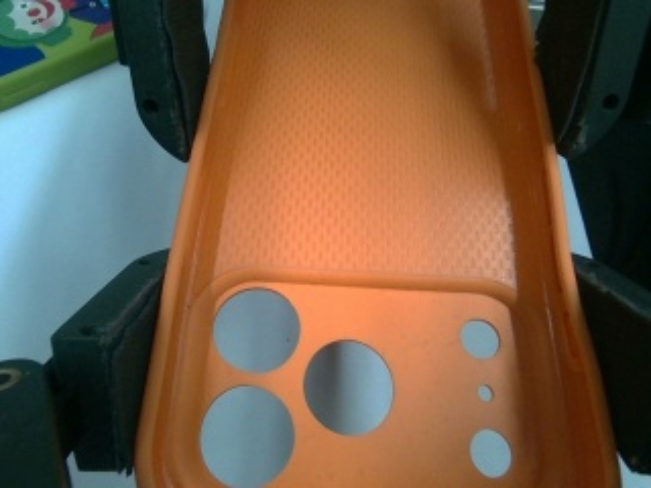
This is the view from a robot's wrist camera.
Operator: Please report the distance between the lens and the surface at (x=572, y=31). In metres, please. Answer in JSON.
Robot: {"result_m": 0.07}
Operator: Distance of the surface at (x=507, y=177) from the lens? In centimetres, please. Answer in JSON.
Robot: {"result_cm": 9}
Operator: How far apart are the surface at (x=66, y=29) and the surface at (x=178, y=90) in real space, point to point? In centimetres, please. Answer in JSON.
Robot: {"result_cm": 17}
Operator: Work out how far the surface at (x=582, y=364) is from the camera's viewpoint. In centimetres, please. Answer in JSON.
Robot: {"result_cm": 7}
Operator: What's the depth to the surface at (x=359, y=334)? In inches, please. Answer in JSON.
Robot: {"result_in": 3}
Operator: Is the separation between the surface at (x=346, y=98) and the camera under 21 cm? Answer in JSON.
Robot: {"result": true}
